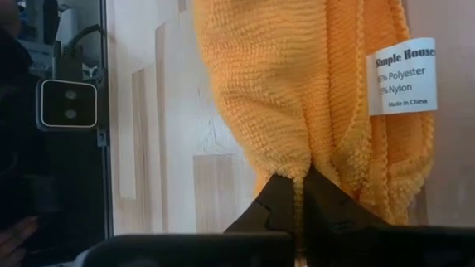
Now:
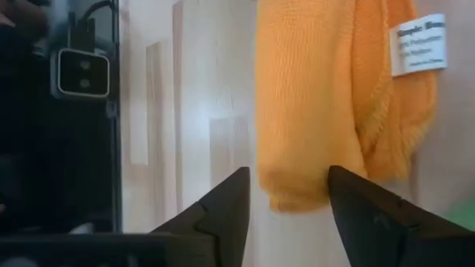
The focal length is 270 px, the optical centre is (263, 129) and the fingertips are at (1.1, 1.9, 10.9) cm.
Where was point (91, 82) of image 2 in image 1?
[77, 112]
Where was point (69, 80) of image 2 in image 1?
[53, 112]
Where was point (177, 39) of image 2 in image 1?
[160, 66]
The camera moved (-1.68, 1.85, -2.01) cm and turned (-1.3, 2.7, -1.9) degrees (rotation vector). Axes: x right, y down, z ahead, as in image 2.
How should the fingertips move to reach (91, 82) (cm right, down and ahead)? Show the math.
Match in image 1: (77, 112)
Lens distortion: small
Corrected for the turn = (77, 112) rotated by (1.3, -2.7, 1.9) degrees = (58, 99)
Shift in x = 58 - 91 = -33 px
Pixels from centre = 58 - 263 = -205 px
Depth = (focal length * move right - pixels from centre * move ahead) / shift = (270 * (-1.68) - (-205) * (-2.01)) / (-33) = (-453.6 - 412.05) / (-33) = -865.65 / (-33) = 26.2 cm
Right of the camera ~ -16.9 cm
Down from the camera ~ -4.6 cm
From the fingertips = (right, down, depth) - fingertips = (-16.9, -4.6, 26.2) - (1.1, 1.9, 10.9) = (-18.0, -6.5, 15.3) cm
Between the fingers? no
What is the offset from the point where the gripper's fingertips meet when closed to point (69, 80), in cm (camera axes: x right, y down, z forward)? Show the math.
Match in image 1: (53, 112)
Lens distortion: small
Corrected for the turn = (53, 112) rotated by (1.3, -2.7, 1.9) degrees = (32, 98)
Shift in x = 32 - 69 = -37 px
Pixels from centre = 32 - 263 = -231 px
Depth = (focal length * move right - pixels from centre * move ahead) / shift = (270 * (-1.68) - (-231) * (-2.01)) / (-37) = (-453.6 - 464.31) / (-37) = -917.91 / (-37) = 24.8 cm
Right of the camera ~ -18.1 cm
Down from the camera ~ -4.6 cm
From the fingertips = (right, down, depth) - fingertips = (-18.1, -4.6, 24.8) - (1.1, 1.9, 10.9) = (-19.2, -6.5, 13.9) cm
Between the fingers? no
